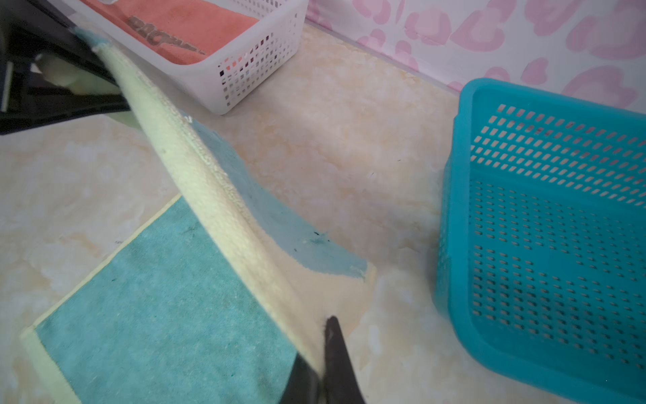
In terms of depth, which comes first from the camera: the spot at <504, 329> or the spot at <542, 78>?
the spot at <504, 329>

I want to know how far the spot at <520, 236> is from the camera.
28.8 centimetres

How far from the spot at <520, 236> is the spot at <504, 329>?
11.1 centimetres

